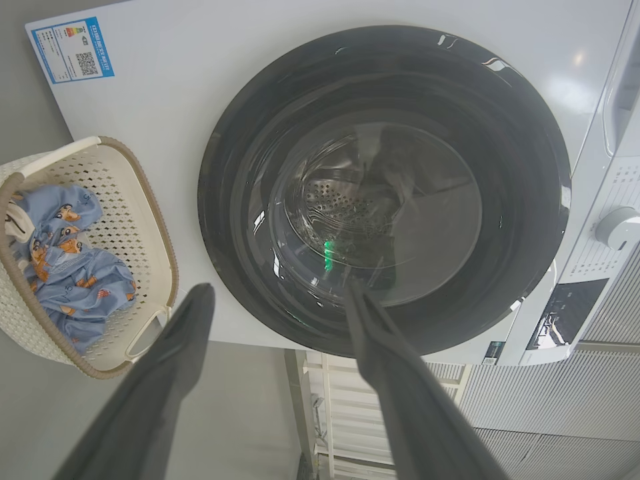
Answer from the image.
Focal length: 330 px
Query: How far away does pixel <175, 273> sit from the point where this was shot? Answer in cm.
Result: 53.8 centimeters
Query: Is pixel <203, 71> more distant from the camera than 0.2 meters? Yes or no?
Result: Yes
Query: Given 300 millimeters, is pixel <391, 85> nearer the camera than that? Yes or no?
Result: No
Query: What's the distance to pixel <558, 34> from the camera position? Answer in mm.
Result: 333 millimeters
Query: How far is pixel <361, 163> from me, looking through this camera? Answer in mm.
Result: 489 millimeters
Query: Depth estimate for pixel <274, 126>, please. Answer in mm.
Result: 385 millimeters
